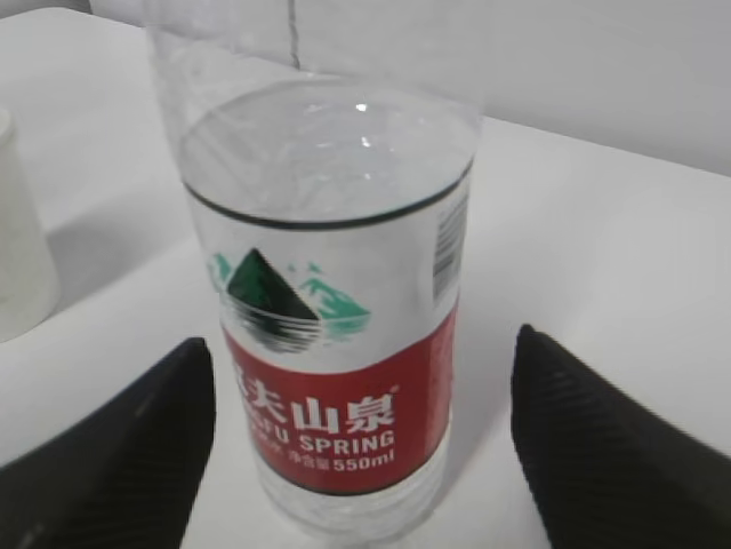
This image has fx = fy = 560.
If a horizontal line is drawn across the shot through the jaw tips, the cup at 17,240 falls above it.
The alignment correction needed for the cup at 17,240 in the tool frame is 6.0 in to the left and 1.0 in down.
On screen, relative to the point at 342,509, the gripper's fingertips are higher.
